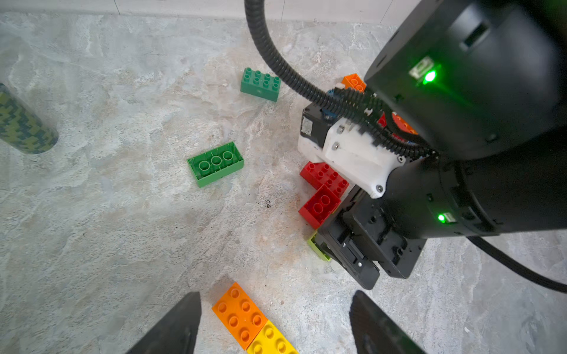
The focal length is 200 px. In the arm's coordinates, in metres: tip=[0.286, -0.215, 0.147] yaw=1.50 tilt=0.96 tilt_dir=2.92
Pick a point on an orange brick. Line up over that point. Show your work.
Orange brick: pixel (243, 319)
Where the gripper would land: (250, 295)
Offset right in the image: about -0.006 m
Offset up in the image: about -0.018 m
Image right, in the arm's axes = (cos(yaw), sin(yaw)) = (cos(1.50), sin(1.50)) = (0.071, 0.997)
Image up, in the arm's axes = (-sin(yaw), cos(yaw)) = (-0.997, 0.071)
Move = offset right * image right + offset up * image up = -0.006 * (0.071, 0.997) + (-0.018) * (-0.997, 0.071) = (0.018, -0.007) m
Goal = tip + move = (0.286, -0.215) + (0.018, -0.007) = (0.304, -0.222) m
Length of the move = sqrt(0.018^2 + (-0.007)^2) = 0.019 m
Lined up before the move (within 0.02 m)? 0.019 < 0.02, so yes
